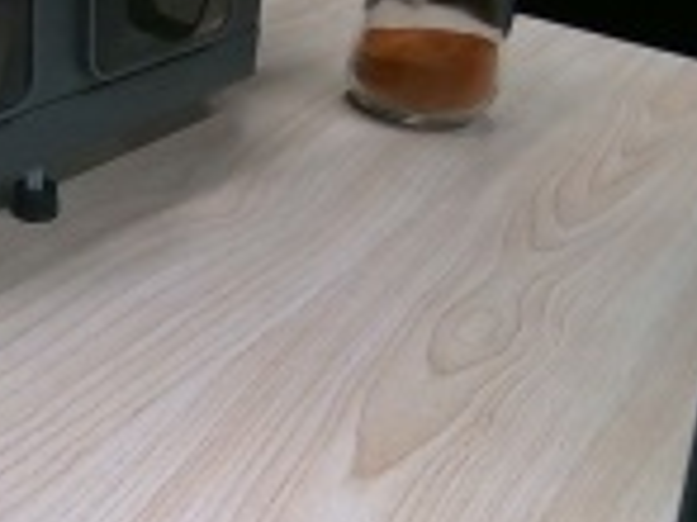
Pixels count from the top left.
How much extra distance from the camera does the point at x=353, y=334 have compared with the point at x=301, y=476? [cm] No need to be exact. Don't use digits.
seven centimetres
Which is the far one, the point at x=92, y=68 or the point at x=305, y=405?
the point at x=92, y=68
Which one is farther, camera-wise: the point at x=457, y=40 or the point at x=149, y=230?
the point at x=457, y=40
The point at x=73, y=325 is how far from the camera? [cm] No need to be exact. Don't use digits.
thirty-one centimetres
